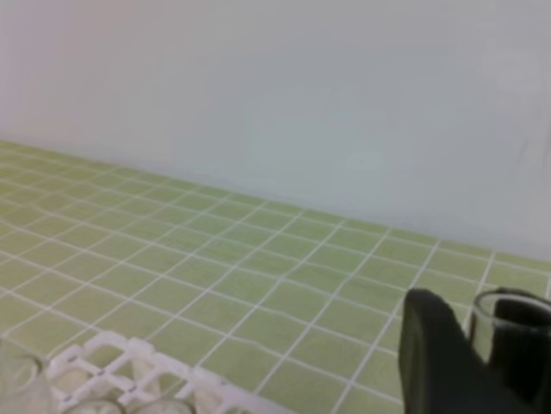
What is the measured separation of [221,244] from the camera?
492 millimetres

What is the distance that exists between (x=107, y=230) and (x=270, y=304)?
207mm

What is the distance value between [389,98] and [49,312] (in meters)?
0.344

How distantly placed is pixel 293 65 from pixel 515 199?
0.794ft

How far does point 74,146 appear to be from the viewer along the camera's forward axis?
2.401 feet

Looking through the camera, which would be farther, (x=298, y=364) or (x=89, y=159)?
(x=89, y=159)

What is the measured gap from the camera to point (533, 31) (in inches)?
16.18

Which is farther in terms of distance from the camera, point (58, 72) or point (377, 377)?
point (58, 72)

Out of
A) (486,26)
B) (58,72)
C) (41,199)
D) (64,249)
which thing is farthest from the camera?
(58,72)

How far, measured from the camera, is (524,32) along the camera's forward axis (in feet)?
1.358

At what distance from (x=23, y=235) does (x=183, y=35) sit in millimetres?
266

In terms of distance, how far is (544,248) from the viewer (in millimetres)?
468

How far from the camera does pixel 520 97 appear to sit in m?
0.435

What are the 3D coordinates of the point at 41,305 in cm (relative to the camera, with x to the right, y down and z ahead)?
(-17.3, 6.4, 40.6)

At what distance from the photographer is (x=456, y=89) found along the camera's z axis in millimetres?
456

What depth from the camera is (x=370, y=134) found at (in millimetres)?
510

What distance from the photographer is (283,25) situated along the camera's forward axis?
50.8 centimetres

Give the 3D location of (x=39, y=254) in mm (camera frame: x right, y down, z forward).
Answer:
(-206, 29, 480)

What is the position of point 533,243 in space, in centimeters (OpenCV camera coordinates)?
(23.9, 1.9, 47.2)

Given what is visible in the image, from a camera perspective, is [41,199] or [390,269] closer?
[390,269]

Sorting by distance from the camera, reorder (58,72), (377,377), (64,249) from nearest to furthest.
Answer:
1. (377,377)
2. (64,249)
3. (58,72)

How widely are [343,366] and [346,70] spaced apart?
28.4cm

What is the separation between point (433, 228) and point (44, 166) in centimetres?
49.4
